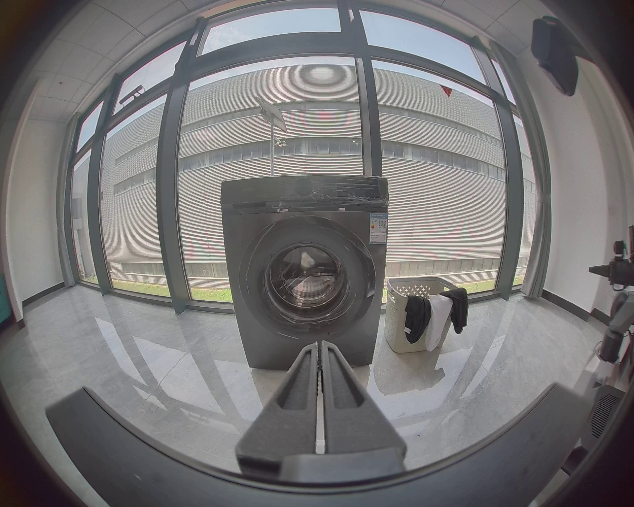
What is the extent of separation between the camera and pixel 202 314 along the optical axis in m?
1.151

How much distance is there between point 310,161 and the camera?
1038mm

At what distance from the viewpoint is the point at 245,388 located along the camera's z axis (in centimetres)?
59.3

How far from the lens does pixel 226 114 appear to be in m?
0.962

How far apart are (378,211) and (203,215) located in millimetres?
1202

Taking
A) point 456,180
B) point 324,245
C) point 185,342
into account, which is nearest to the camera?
point 324,245

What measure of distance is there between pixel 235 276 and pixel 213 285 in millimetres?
837

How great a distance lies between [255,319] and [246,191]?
0.476 metres

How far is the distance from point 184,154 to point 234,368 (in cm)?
153.0

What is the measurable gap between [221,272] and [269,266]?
0.832 m

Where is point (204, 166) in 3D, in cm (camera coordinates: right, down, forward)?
(-82.8, -65.0, 104.4)

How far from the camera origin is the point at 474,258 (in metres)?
1.151

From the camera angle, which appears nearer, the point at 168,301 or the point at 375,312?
the point at 375,312

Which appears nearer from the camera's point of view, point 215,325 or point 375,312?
point 375,312

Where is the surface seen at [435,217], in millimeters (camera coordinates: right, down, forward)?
(863, -263, 1081)

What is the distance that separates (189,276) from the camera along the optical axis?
3.983ft

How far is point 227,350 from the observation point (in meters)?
0.813

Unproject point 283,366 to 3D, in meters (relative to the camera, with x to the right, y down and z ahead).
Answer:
(-0.150, 0.513, 0.688)

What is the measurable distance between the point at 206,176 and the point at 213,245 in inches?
20.24

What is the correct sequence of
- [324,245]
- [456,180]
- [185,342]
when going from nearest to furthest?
[324,245] → [185,342] → [456,180]

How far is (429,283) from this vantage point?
3.027 feet

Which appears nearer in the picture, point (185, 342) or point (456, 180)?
point (185, 342)

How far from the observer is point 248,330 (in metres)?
0.638
